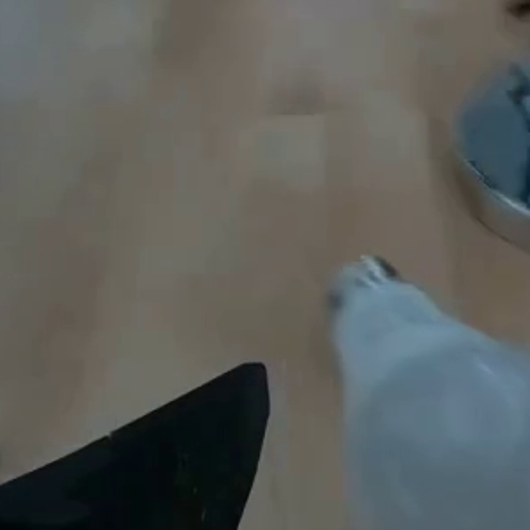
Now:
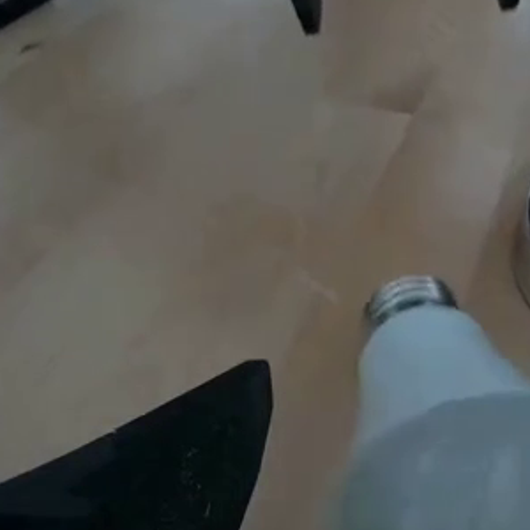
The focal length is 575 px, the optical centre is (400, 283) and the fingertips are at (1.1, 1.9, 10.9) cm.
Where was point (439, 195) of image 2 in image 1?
[379, 169]
